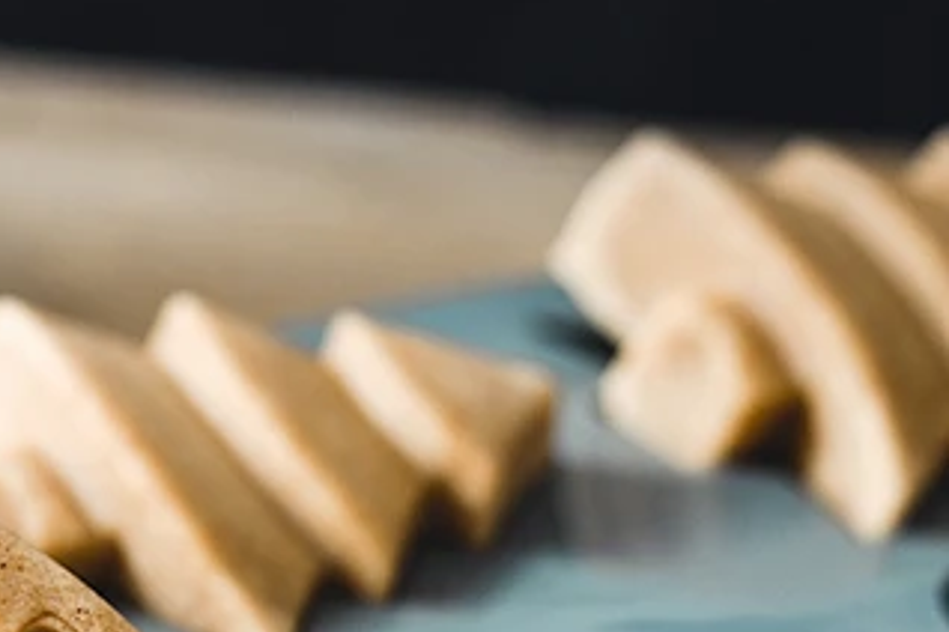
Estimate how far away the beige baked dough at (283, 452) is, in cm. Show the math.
Opposite edges: (168, 300), (400, 575)
Real span ≈ 3.9 cm
Span in pixels = √((400 - 168)² + (575 - 300)²) = 360 px
Focal length ≈ 5220 px
Depth = focal length · real span / span in pixels = 5220 · 3.9 / 360 = 56.5 cm
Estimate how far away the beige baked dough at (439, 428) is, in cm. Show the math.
Opposite edges: (340, 313), (506, 516)
Real span ≈ 2.9 cm
Span in pixels = √((506 - 340)² + (516 - 313)²) = 262 px
Depth = focal length · real span / span in pixels = 5220 · 2.9 / 262 = 57.8 cm
